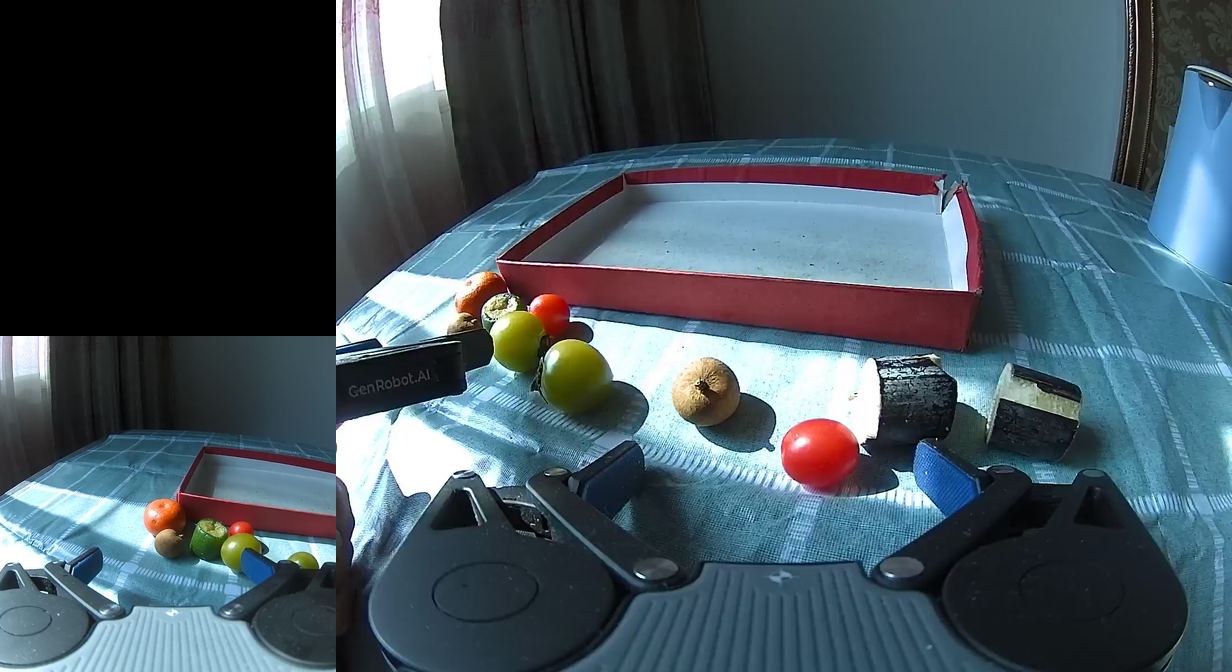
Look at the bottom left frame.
What's the camera depth reading for the shallow red box at pixel (x=285, y=515)?
[1] 97 millimeters [2] 285 millimeters [3] 139 millimeters [4] 199 millimeters
=> 4
Find the real distance, not the image one, between the shallow red box at pixel (x=285, y=515) and the spot at pixel (x=113, y=376).
[1] 469 millimeters [2] 1733 millimeters [3] 902 millimeters
=> 3
Is the brown longan at pixel (x=169, y=543) in excess of 300 millimeters from the lens?
[1] Yes [2] No
=> 2
Estimate the true distance between the brown longan at pixel (x=169, y=543) and the spot at pixel (x=191, y=482).
[1] 133 millimeters [2] 192 millimeters
=> 1
Give me the depth of the spot at pixel (x=146, y=370).
[1] 559 millimeters [2] 1034 millimeters
=> 2
Looking at this photo, what's the depth of the spot at pixel (x=312, y=528)?
[1] 91 millimeters [2] 134 millimeters [3] 196 millimeters
=> 3
distance the spot at pixel (x=146, y=370) and the spot at pixel (x=184, y=604)
[1] 5553 millimeters [2] 582 millimeters [3] 2619 millimeters [4] 1235 millimeters
=> 4
The spot at pixel (x=113, y=376): less than 1000 millimeters from camera?
[1] No [2] Yes
=> 2
